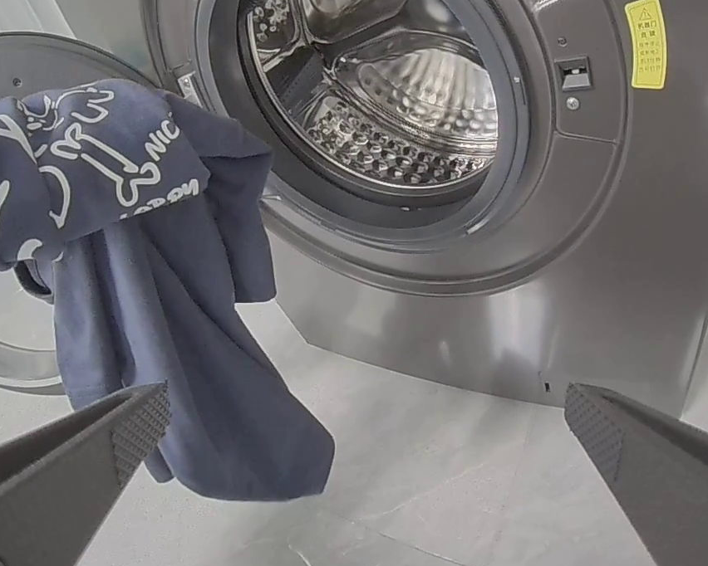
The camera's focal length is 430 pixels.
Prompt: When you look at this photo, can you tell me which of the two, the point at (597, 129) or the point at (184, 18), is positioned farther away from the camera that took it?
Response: The point at (184, 18)

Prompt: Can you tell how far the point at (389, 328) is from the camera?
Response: 602 millimetres

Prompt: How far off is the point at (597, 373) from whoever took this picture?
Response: 460 millimetres

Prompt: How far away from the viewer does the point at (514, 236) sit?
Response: 365 millimetres

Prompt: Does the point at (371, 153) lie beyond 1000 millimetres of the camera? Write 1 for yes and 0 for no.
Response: 0

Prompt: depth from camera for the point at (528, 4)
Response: 212 millimetres

